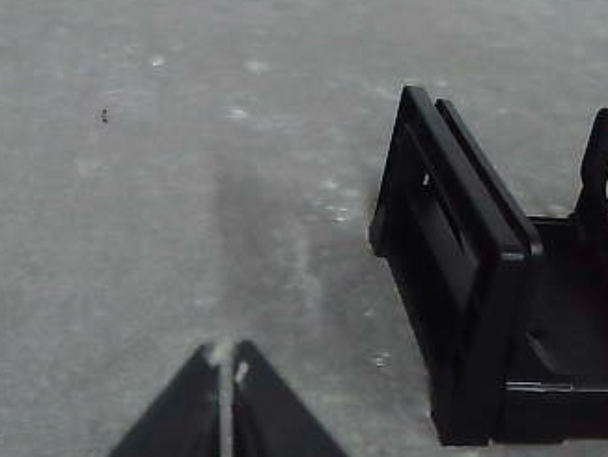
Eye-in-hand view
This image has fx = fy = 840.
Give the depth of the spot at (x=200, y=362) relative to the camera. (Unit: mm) 117 mm
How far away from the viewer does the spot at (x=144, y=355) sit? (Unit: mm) 307 mm
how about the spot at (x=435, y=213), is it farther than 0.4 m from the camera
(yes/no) no
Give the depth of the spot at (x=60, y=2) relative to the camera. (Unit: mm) 591 mm
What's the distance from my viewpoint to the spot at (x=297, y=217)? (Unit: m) 0.397 m
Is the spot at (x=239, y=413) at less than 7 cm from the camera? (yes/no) no
